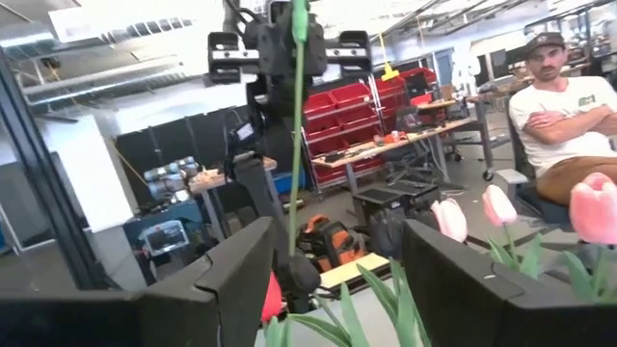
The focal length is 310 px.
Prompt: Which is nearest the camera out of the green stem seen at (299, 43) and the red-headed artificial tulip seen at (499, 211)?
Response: the green stem

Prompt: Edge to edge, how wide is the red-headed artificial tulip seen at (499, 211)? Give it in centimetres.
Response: roughly 3 centimetres

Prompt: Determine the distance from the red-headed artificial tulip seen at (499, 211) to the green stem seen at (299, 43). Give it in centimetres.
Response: roughly 29 centimetres

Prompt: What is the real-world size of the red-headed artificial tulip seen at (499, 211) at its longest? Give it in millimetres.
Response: roughly 45 millimetres

